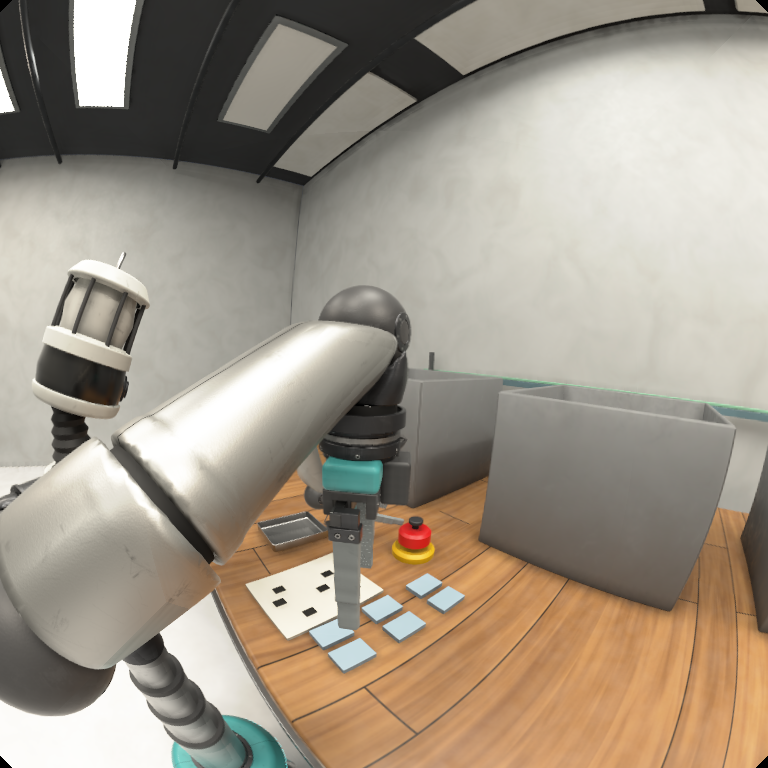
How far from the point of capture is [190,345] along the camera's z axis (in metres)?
3.758

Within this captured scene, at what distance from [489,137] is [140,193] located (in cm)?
426.0

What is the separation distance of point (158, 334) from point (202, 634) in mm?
3609

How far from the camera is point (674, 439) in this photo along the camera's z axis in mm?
468

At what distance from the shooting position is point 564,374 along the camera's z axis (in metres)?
1.738

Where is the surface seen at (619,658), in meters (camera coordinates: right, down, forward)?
(0.462, 0.539, 0.341)

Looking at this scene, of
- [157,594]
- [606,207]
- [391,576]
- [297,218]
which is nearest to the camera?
[157,594]

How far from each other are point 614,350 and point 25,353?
5.817 metres

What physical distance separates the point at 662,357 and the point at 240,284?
4696 millimetres

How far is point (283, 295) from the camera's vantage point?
14.946ft

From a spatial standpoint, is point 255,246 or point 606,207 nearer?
point 606,207

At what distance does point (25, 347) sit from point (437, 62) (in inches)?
217.51

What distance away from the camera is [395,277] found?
9.412 feet

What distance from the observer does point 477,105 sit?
196.0cm

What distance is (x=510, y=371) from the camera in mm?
2034

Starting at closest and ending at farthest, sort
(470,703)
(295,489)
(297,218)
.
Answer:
(470,703) < (295,489) < (297,218)

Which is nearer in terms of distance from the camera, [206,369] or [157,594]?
[157,594]

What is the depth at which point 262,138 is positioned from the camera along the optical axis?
302.9 centimetres

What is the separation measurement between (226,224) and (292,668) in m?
4.863

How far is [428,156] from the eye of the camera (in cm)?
244.7

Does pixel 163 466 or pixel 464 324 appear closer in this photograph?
pixel 163 466

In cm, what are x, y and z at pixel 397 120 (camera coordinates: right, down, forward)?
(14.9, -290.5, 272.0)

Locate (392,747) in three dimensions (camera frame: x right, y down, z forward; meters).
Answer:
(0.012, 0.529, 0.250)
